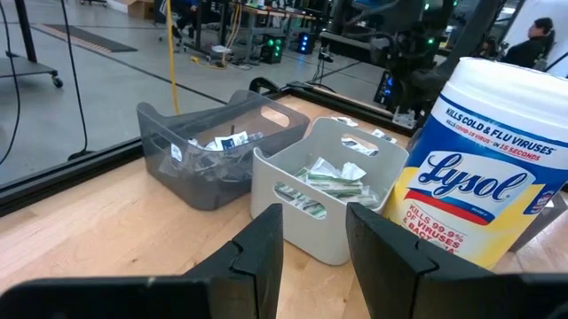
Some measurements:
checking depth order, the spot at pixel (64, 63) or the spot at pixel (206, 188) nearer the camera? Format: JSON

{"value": "spot at pixel (206, 188)"}

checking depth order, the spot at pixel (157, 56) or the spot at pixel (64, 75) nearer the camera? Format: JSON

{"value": "spot at pixel (64, 75)"}

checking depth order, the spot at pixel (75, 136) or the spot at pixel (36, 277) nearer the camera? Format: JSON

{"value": "spot at pixel (36, 277)"}

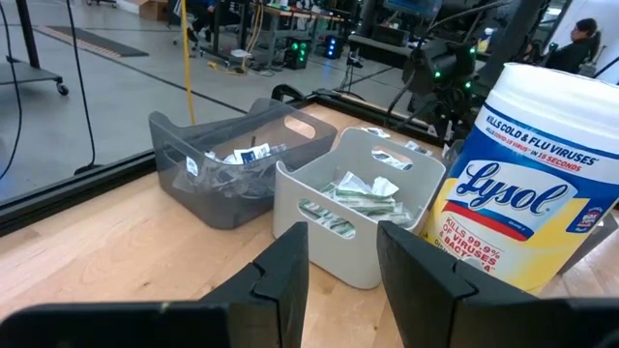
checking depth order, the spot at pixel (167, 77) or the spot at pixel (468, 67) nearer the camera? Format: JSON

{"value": "spot at pixel (468, 67)"}

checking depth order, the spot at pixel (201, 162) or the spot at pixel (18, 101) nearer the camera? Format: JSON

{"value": "spot at pixel (201, 162)"}

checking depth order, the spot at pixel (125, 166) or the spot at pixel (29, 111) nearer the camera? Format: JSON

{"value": "spot at pixel (125, 166)"}

